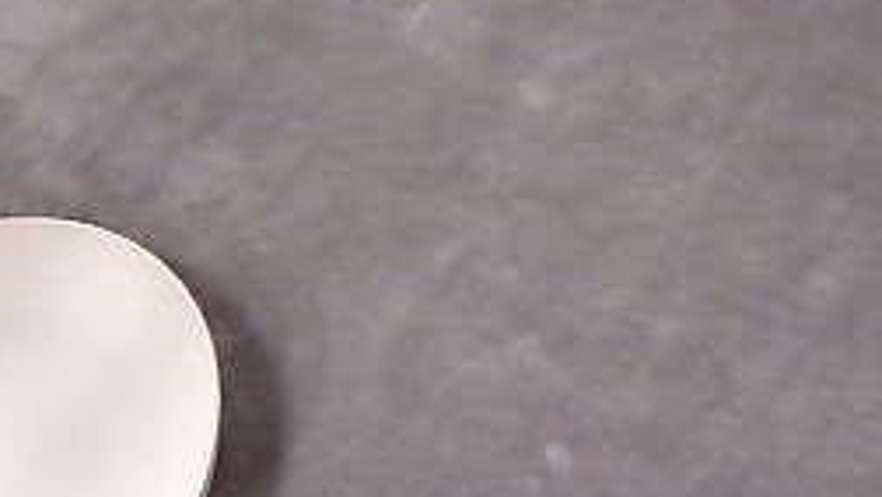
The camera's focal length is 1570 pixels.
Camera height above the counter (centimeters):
38
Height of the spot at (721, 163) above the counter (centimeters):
0
